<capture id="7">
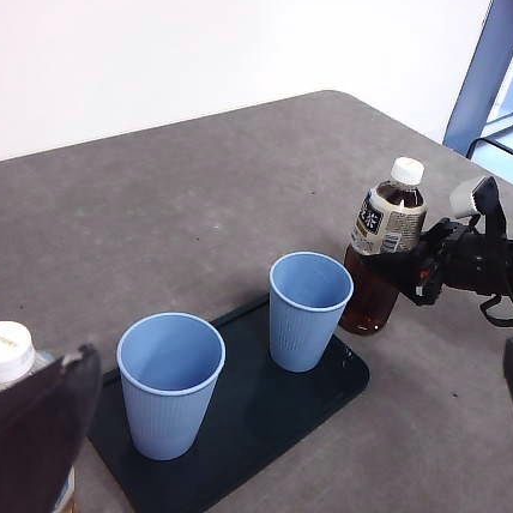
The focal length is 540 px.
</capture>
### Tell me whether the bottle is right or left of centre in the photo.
Right

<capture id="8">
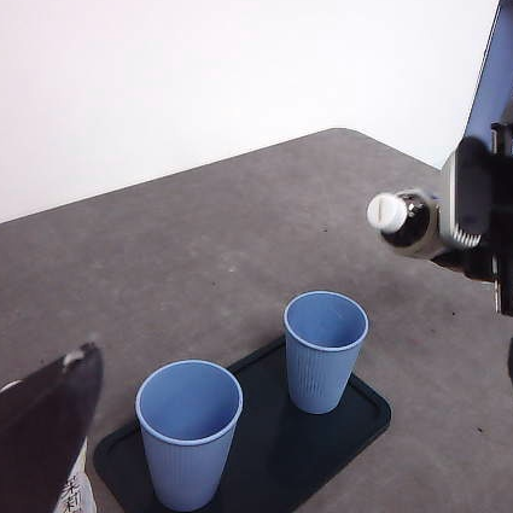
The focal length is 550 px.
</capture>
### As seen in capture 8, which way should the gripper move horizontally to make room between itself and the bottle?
Left

